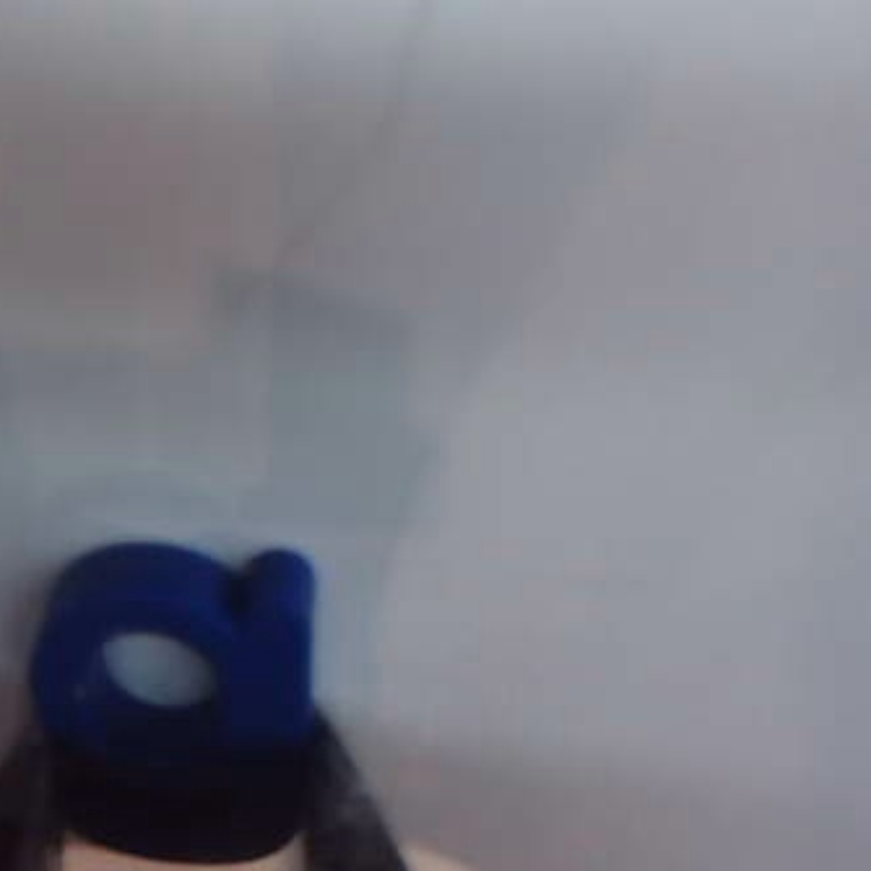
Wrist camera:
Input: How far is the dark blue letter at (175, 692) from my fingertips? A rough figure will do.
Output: 4 millimetres
